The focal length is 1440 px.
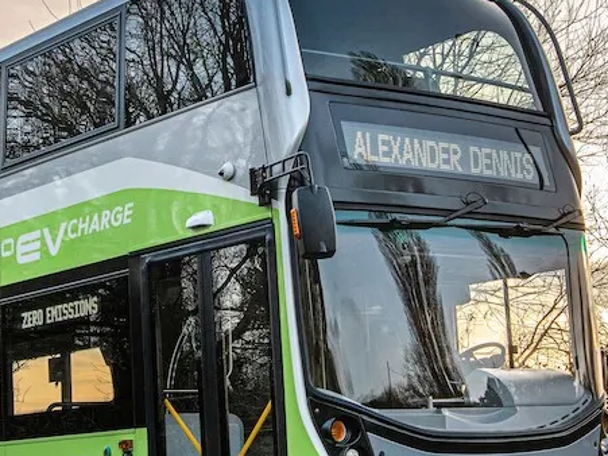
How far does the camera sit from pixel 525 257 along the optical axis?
972 cm

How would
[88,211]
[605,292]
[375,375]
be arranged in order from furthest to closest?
[605,292]
[88,211]
[375,375]

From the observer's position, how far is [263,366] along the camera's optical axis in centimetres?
899

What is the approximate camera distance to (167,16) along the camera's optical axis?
10.3 metres

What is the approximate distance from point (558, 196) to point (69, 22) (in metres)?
4.15

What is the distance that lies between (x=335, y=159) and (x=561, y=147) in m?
2.15

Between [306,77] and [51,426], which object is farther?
[51,426]

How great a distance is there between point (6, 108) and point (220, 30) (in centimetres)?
305

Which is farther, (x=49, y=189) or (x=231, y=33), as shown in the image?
(x=49, y=189)

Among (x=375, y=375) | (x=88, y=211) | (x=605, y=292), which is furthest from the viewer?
(x=605, y=292)

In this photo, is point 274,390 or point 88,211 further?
point 88,211

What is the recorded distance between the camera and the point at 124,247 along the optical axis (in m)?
10.3

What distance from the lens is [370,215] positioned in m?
8.98

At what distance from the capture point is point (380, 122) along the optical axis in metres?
9.29

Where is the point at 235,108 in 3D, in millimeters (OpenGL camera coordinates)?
(-449, 779, -9401)

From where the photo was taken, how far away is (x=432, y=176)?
9.36m

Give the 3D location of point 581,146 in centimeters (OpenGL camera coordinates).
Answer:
(454, 134, -2392)

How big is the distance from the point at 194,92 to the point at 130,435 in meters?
2.44

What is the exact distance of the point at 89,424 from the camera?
34.8 ft

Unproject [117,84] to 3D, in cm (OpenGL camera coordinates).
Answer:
(-138, 107, -1067)

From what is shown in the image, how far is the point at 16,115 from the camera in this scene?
11862 mm

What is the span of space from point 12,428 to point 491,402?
13.9 ft

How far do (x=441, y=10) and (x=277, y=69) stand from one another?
1.77m
